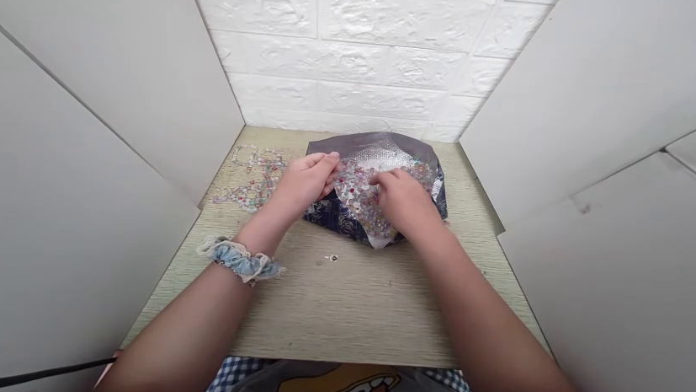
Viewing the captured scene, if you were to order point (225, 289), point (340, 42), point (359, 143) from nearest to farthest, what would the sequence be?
point (225, 289), point (340, 42), point (359, 143)

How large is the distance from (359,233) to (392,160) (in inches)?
6.94

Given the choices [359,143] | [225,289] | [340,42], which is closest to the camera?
[225,289]

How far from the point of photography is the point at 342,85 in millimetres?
373

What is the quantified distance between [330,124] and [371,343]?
1.294 ft

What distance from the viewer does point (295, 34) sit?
0.29m

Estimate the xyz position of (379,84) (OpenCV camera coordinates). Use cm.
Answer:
(4.6, -21.8, 36.7)

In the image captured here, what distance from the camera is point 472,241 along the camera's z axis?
37.2 cm

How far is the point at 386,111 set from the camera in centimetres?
41.9

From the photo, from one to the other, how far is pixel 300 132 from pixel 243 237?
29.5cm

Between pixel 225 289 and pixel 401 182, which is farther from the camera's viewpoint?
pixel 401 182

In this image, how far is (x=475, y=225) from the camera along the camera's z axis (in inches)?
15.19

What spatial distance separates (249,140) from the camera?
0.45 meters

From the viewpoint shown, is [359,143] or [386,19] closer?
[386,19]

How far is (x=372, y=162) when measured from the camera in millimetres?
428

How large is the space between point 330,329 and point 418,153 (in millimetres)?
329

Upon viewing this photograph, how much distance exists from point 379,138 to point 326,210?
0.17m

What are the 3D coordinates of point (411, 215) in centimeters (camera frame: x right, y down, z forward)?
(6.9, 2.7, 29.7)

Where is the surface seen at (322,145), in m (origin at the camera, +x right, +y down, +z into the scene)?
(-0.043, -0.114, 0.440)

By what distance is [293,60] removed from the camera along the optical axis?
1.094ft

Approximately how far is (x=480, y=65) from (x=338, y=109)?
0.723ft

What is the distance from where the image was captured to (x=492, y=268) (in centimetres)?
35.2

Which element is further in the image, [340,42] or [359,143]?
[359,143]
